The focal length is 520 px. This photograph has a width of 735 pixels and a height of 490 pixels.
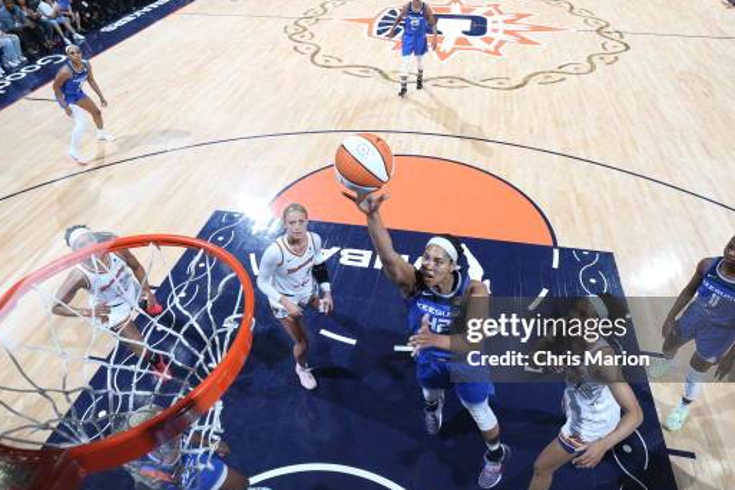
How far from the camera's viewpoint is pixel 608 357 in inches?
101

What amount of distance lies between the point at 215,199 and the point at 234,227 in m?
0.69

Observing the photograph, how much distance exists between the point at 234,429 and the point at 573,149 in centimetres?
581

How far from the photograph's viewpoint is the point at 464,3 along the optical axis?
12.9m

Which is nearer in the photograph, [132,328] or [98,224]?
[132,328]

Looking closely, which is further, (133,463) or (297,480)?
(297,480)

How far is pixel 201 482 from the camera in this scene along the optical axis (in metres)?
2.83

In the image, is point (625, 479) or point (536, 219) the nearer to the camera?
point (625, 479)

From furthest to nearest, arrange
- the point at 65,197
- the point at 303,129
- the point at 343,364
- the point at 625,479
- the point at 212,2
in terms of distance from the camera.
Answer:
the point at 212,2
the point at 303,129
the point at 65,197
the point at 343,364
the point at 625,479

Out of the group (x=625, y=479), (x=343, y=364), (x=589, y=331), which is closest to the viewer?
(x=589, y=331)

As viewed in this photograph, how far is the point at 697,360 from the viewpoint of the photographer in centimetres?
371

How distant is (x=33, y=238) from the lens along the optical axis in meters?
5.80

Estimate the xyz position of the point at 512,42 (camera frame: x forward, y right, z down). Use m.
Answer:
(10.82, 3.04, -4.26)

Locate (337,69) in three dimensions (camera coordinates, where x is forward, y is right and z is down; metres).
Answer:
(9.74, -0.57, -3.31)

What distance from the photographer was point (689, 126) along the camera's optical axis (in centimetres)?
780

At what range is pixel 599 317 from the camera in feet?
8.48

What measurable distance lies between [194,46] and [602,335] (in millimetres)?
10594

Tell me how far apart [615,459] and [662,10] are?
500 inches

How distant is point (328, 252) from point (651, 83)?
717 centimetres

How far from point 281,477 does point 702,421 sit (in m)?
3.21

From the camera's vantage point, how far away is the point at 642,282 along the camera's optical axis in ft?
16.9

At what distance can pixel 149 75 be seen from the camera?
9.61 m

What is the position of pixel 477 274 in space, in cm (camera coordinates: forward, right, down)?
(509, 109, 29)
